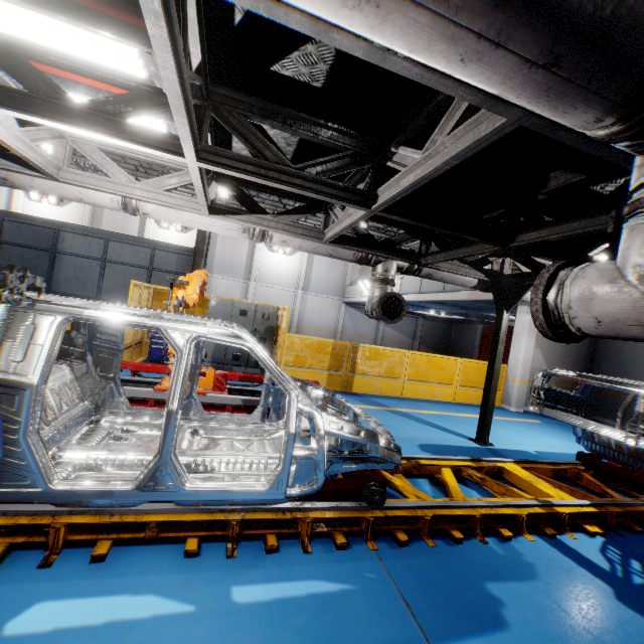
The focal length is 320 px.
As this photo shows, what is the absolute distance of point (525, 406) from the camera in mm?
11453

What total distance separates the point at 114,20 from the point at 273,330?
27.3 feet

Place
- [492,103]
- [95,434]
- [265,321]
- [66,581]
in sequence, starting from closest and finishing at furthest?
[492,103] < [66,581] < [95,434] < [265,321]

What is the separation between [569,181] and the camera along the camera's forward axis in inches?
141

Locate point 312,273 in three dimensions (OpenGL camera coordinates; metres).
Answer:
(-0.83, 4.23, -27.89)

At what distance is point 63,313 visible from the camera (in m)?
2.35

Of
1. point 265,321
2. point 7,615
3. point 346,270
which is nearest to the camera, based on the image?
point 7,615

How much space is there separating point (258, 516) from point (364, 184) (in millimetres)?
3825

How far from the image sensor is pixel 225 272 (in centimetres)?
2592

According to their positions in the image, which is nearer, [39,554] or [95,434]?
[39,554]

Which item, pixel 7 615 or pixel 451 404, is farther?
pixel 451 404

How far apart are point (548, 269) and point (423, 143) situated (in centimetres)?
221

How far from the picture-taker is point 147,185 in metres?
4.88

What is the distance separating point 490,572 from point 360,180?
446 cm

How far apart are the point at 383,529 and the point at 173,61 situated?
4.11m

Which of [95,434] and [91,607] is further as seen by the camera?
[95,434]

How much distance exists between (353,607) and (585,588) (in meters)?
2.30

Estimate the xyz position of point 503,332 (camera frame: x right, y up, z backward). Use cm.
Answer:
(378, -22, -671)

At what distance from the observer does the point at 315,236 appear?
5633mm

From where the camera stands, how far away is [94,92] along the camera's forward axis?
10.2 ft

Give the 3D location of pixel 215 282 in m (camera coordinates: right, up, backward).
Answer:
(-8.49, 3.18, -25.75)

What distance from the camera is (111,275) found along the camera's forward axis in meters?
15.3

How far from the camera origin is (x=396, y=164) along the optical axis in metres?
3.25
